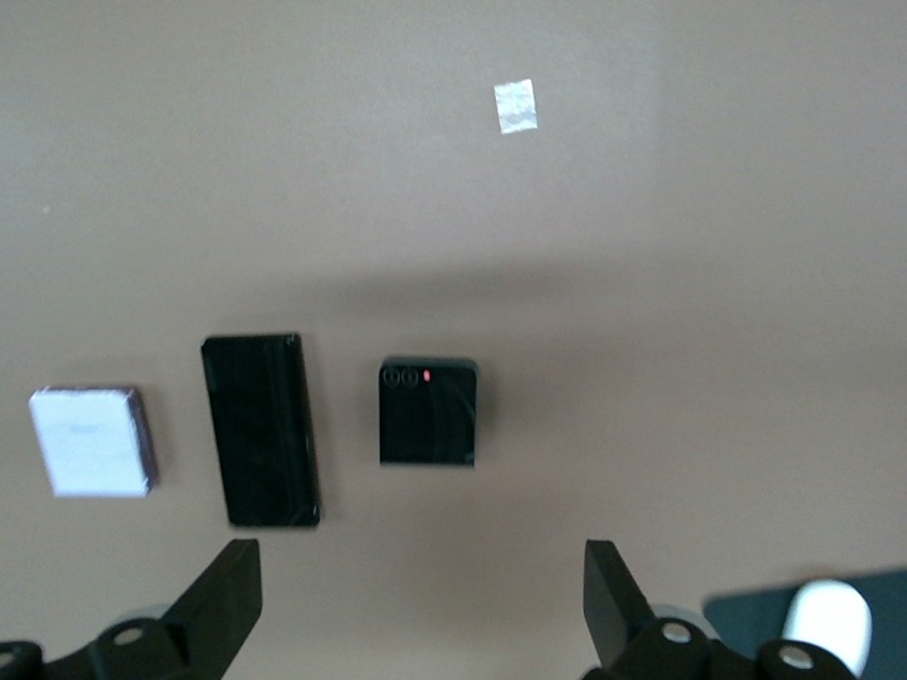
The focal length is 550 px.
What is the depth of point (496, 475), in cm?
43.3
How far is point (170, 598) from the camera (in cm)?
47.0
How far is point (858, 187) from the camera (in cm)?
36.7
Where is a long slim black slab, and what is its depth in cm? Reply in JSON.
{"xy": [260, 428], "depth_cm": 41.2}
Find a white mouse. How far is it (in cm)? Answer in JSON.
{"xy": [829, 618], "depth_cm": 44.6}
